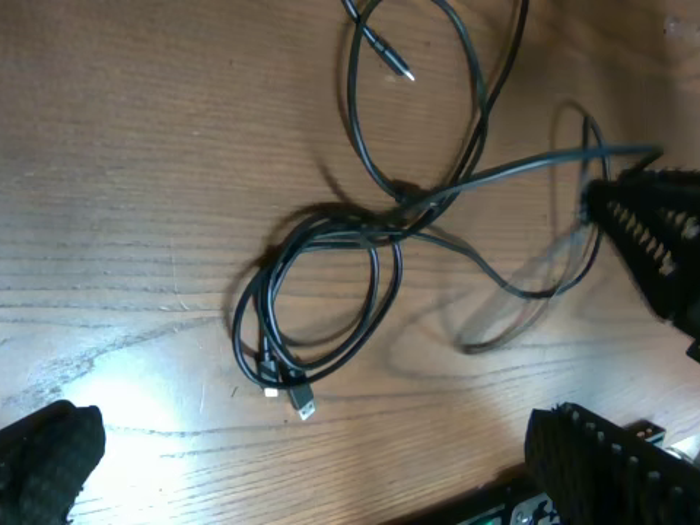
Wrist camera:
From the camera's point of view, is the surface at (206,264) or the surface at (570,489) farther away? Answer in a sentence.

That's the surface at (206,264).

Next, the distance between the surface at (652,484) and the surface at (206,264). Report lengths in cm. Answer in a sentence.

My estimate is 21.8 centimeters.

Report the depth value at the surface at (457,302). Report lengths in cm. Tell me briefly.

About 36.7 centimeters from the camera.

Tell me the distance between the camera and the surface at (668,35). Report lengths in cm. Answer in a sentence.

Its depth is about 42.9 centimeters.

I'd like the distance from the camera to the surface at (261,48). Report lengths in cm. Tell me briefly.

Somewhere near 23.7 centimeters.

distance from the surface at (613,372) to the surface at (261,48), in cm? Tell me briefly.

Roughly 50.5 centimeters.

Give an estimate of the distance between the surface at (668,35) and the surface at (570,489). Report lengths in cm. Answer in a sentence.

My estimate is 47.7 centimeters.

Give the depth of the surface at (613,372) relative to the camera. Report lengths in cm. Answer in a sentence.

The camera is 53.9 centimeters from the surface at (613,372).

